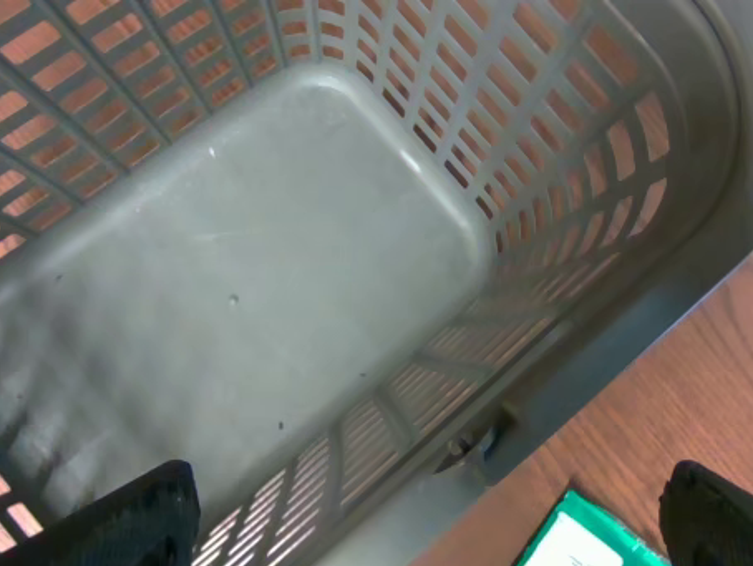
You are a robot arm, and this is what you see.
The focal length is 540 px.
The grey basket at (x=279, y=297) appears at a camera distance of 40.1 cm.
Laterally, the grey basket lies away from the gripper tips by 11.1 cm to the left.
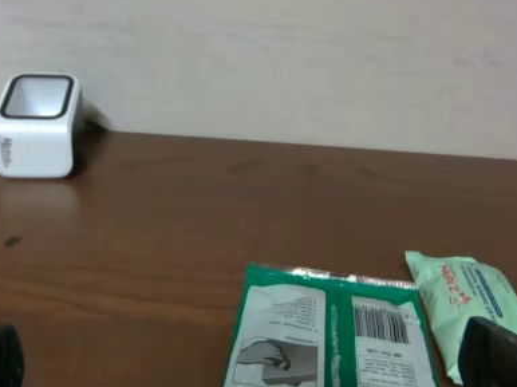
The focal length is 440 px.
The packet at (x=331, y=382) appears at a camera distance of 26.6 cm.
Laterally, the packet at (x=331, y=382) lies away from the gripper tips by 6.0 cm to the right.
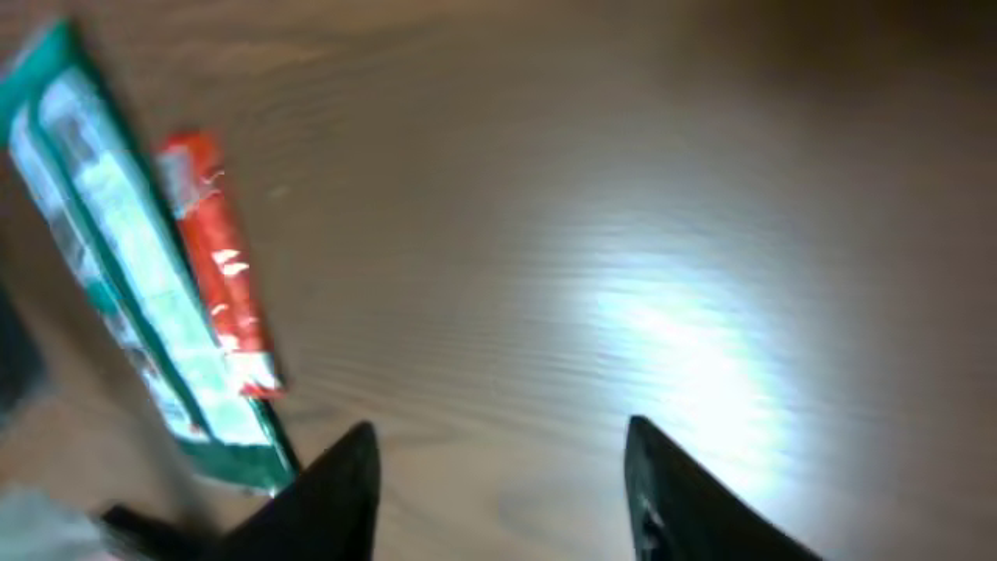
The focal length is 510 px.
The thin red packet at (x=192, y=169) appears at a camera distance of 26.8 cm.
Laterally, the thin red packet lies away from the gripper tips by 16.2 cm to the left.
